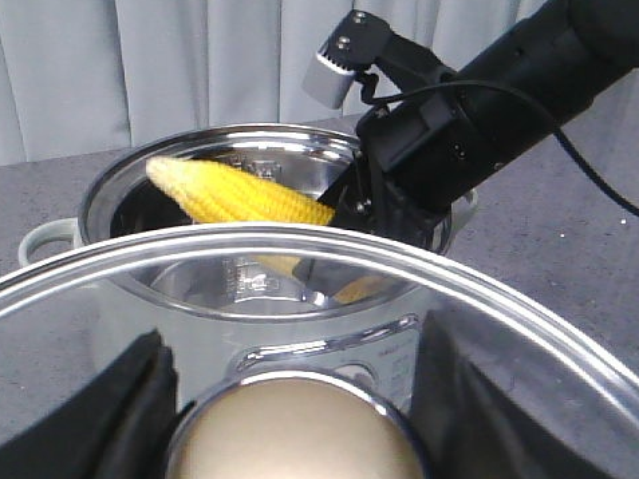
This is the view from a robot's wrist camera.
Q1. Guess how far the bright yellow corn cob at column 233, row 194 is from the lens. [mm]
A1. 420 millimetres

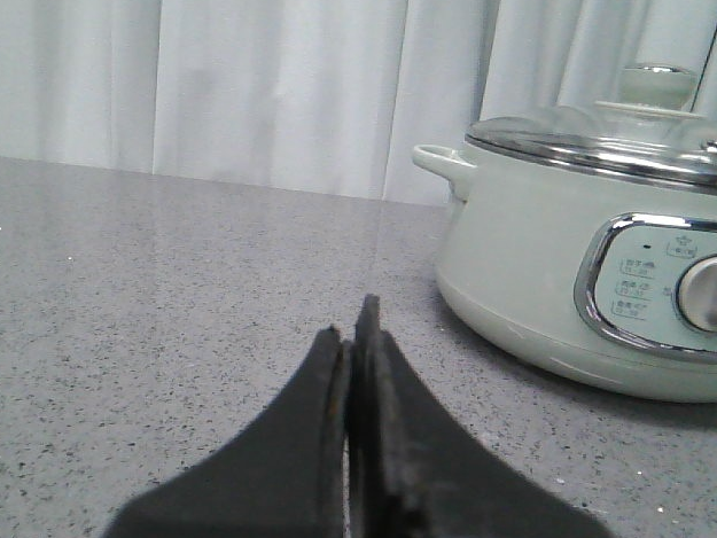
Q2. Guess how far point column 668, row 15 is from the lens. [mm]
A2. 703 millimetres

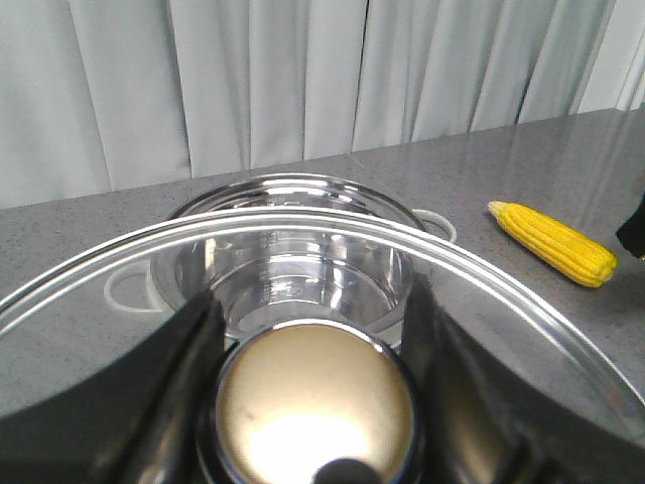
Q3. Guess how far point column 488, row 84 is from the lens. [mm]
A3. 929 millimetres

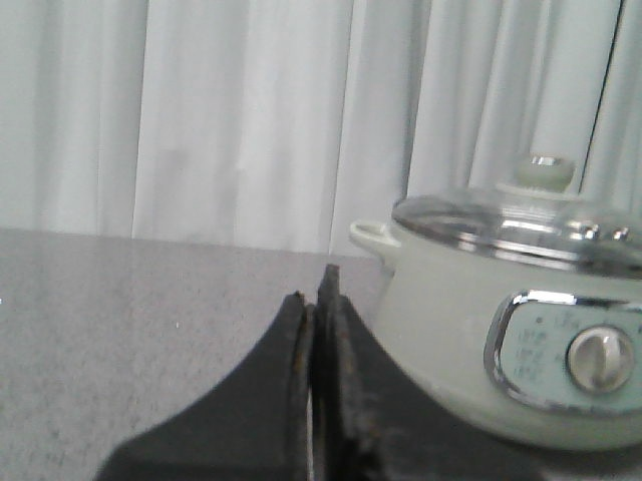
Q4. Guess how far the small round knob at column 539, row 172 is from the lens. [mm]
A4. 398 millimetres

